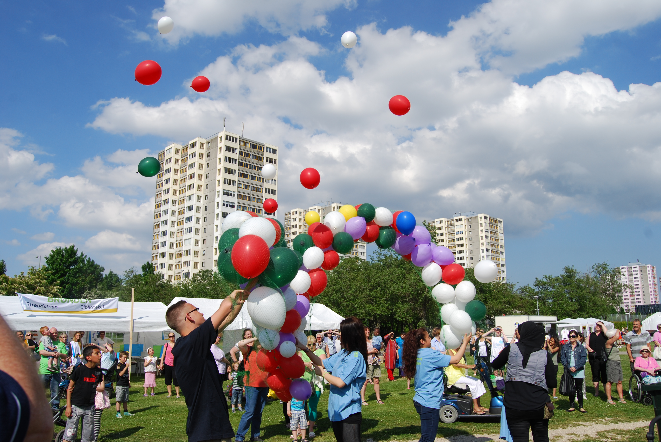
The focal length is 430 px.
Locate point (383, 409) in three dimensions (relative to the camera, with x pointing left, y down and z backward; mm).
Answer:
(-1238, 4396, -9914)

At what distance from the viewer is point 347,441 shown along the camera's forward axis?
14.0 feet

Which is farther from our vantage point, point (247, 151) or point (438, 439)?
point (247, 151)

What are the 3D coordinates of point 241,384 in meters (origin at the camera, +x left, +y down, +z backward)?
(2.15, 3.93, -10.23)

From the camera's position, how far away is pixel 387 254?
38094mm

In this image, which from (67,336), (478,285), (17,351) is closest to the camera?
(17,351)

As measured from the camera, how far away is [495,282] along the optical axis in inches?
2313

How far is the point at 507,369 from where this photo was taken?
4.66m

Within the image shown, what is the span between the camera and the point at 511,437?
197 inches

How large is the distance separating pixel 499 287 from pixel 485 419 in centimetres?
5020

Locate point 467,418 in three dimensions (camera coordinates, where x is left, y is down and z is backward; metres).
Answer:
(-2.75, 3.97, -8.55)

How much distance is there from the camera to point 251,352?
7938mm

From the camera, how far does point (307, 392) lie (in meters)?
5.72

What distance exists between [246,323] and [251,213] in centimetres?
1147

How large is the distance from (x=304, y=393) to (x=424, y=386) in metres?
1.58

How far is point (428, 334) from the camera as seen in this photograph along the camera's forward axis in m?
5.77

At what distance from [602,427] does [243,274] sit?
25.6 ft

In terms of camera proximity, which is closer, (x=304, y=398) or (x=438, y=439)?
(x=304, y=398)

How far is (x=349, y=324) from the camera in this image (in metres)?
4.56

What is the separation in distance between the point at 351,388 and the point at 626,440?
19.1 feet

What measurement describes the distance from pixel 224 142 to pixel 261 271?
66072 millimetres

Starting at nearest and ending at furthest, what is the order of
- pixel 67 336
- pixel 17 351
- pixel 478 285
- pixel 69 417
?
pixel 17 351, pixel 69 417, pixel 67 336, pixel 478 285

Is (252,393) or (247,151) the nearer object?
(252,393)
